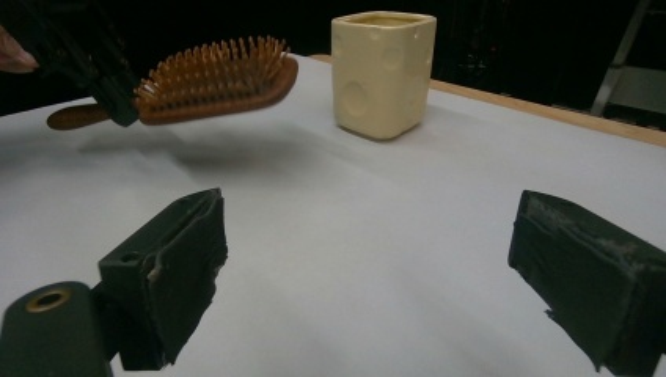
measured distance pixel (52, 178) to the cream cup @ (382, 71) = 32 centimeters.
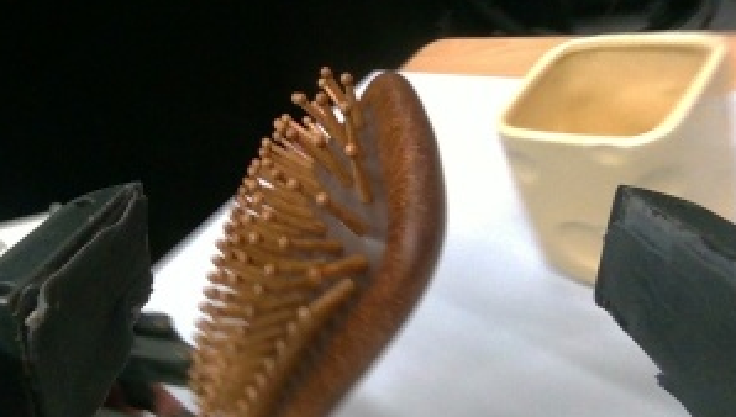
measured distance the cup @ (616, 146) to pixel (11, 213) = 110 centimeters.
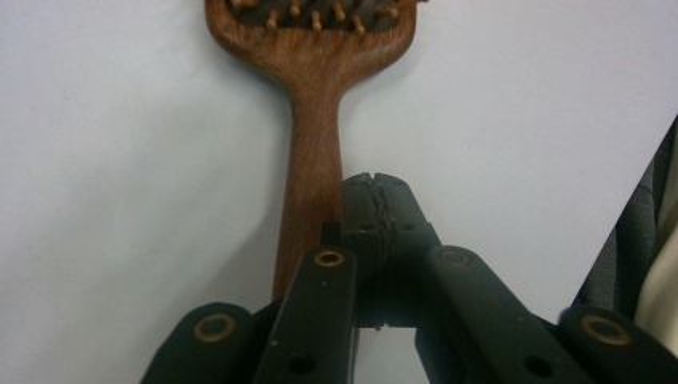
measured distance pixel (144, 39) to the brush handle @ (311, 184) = 9 centimeters.
